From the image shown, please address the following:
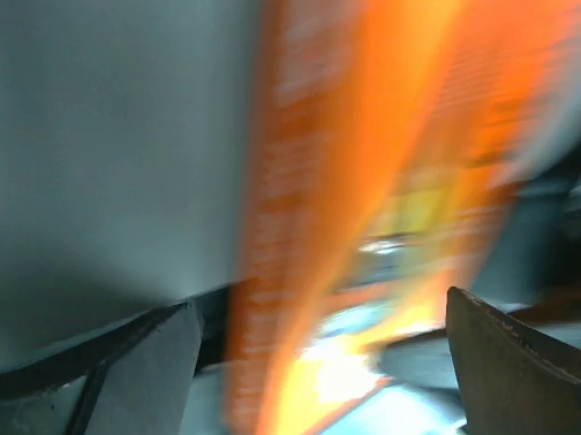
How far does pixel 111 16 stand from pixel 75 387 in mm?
59

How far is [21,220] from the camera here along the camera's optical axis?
0.262 ft

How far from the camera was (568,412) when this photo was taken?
0.07m

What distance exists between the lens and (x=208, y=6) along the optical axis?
0.08m

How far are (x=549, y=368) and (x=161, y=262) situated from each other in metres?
0.08

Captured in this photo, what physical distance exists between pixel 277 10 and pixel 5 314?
0.08m

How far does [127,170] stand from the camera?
87 mm

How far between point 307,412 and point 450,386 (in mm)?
55

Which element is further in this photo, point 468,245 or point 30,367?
point 468,245

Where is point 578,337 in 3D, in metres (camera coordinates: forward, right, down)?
(0.126, 0.085, 0.036)

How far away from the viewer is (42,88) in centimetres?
7.0

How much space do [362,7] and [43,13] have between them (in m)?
0.05

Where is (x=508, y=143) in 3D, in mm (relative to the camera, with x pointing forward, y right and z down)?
(137, 68, -23)

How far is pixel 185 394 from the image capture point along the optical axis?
5.07 inches

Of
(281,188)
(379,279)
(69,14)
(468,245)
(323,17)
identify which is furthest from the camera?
(468,245)

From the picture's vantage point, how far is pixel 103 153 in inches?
3.21

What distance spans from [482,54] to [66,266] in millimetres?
102

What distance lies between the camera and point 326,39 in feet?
0.29

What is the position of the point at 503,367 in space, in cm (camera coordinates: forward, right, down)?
(9.4, 4.7, 3.3)

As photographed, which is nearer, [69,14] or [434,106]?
[69,14]

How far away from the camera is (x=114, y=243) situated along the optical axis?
95 mm

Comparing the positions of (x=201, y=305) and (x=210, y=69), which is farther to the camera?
(x=201, y=305)

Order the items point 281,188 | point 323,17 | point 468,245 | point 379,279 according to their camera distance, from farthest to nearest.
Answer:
point 468,245
point 379,279
point 281,188
point 323,17
